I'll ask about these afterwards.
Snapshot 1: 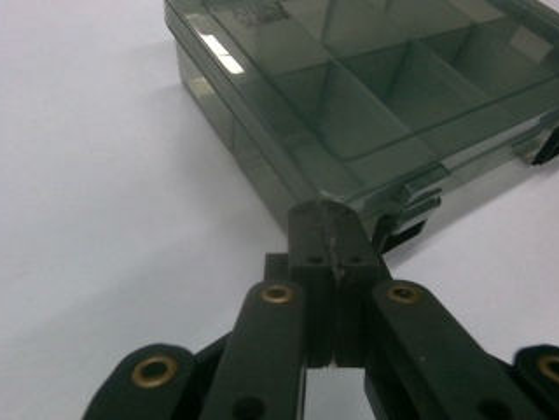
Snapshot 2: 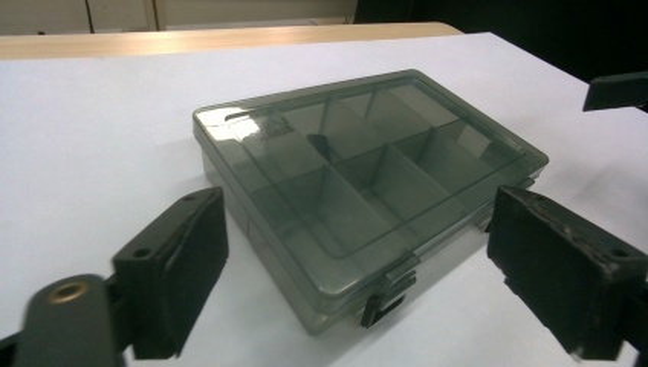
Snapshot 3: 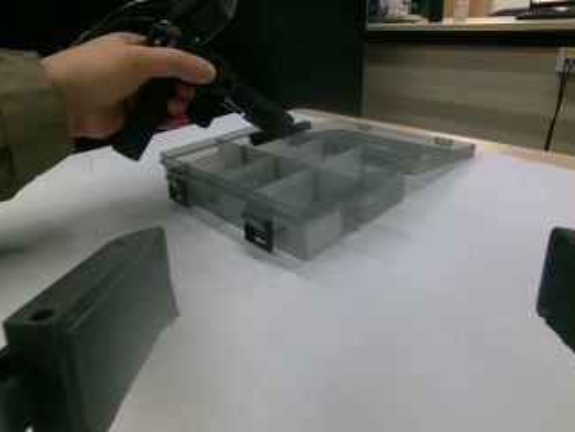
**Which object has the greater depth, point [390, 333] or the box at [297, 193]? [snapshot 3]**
the box at [297, 193]

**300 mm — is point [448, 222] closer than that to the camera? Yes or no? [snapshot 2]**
yes

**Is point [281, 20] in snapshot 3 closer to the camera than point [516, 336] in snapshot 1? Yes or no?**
no

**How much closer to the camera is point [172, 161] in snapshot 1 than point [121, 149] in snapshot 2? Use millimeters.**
48 mm

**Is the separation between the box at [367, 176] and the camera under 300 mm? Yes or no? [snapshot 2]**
yes

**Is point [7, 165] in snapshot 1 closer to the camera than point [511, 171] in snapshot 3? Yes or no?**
yes

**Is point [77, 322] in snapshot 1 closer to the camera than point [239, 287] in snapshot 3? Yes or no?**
yes

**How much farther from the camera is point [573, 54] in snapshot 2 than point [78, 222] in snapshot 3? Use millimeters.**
533 mm

